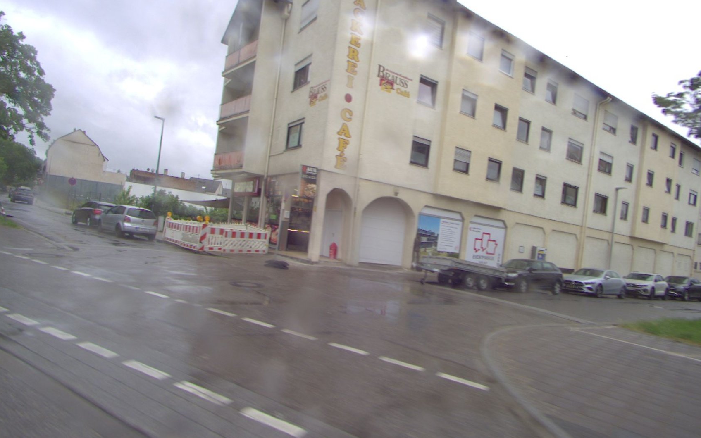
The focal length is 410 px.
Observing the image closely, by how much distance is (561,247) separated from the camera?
85.9ft

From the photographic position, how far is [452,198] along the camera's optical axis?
20305 millimetres

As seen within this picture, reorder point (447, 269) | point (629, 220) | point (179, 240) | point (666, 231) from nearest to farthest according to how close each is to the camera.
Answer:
point (447, 269) < point (179, 240) < point (629, 220) < point (666, 231)

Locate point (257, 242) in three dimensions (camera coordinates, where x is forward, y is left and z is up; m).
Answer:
(17.99, 4.10, -1.00)

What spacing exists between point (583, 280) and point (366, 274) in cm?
1180

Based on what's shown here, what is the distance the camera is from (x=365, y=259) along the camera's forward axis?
58.8ft

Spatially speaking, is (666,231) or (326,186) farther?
(666,231)

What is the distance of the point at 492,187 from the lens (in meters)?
21.6

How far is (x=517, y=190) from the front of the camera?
23259 mm

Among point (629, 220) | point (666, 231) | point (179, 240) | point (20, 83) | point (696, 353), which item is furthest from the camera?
point (666, 231)

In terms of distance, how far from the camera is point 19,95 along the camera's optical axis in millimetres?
23144

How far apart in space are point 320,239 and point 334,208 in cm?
240

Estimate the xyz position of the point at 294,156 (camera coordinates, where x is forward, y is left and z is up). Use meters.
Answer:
(18.75, 2.56, 2.75)

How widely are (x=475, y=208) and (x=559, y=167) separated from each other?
25.9ft

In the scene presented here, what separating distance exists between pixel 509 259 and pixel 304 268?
1335cm

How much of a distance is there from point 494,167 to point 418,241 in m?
7.45

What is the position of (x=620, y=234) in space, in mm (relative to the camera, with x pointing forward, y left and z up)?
(30186, -20105, -1127)

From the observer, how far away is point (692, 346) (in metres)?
8.80

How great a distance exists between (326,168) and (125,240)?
31.1 ft

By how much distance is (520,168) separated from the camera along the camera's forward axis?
76.7ft

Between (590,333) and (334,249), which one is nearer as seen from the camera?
(590,333)

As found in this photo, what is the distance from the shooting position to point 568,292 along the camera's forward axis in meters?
21.0
